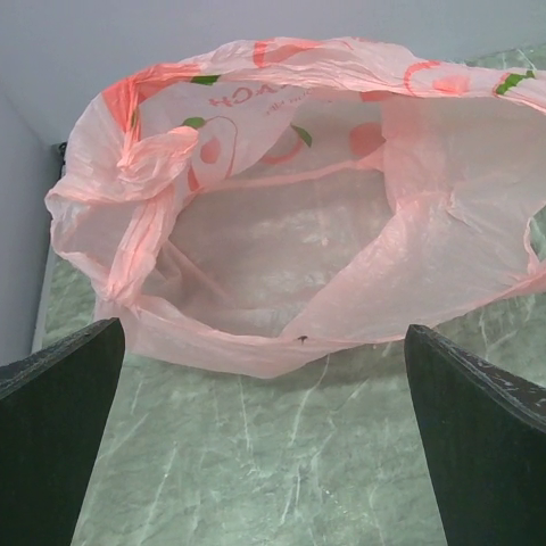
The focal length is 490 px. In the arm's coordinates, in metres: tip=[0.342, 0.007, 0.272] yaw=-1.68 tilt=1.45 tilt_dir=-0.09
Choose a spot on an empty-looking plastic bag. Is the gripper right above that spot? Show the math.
Empty-looking plastic bag: at (451, 193)
Spot straight below the gripper: (327, 483)
Gap right in the picture: about 0.110 m
Gap up in the picture: about 0.196 m
Picture right, in the arm's axes = (cos(yaw), sin(yaw)) = (cos(-1.68), sin(-1.68)) = (-0.109, -0.994)
Picture up, in the arm's axes = (-sin(yaw), cos(yaw)) = (0.994, -0.109)
Move = gap right * picture right + gap up * picture up = 0.110 * (-0.109, -0.994) + 0.196 * (0.994, -0.109) = (0.183, -0.131) m
New position = tip + move = (0.342, 0.007) + (0.183, -0.131) = (0.525, -0.124) m
Length of the move = sqrt(0.183^2 + (-0.131)^2) = 0.225 m
Lined up (within 0.02 m)? 0.225 >= 0.02, so no
